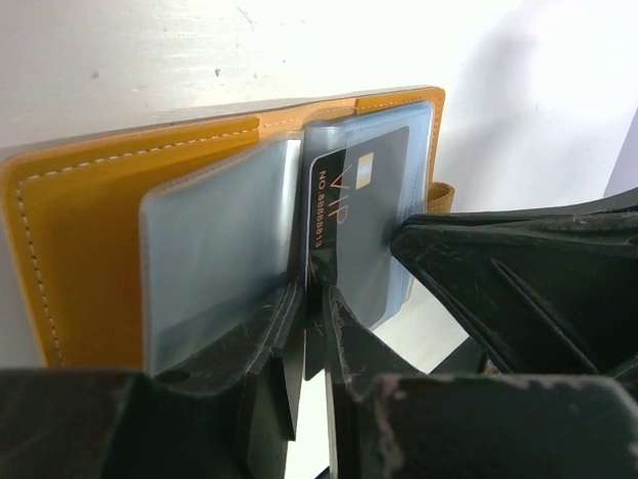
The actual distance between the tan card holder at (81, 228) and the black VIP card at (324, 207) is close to 6.6cm.
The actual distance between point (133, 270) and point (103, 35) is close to 4.8cm.
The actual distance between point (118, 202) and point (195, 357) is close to 3.6cm.
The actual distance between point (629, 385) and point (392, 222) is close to 9.4cm.
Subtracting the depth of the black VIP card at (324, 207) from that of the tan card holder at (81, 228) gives -4.4cm.
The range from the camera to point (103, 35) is 8.4cm.
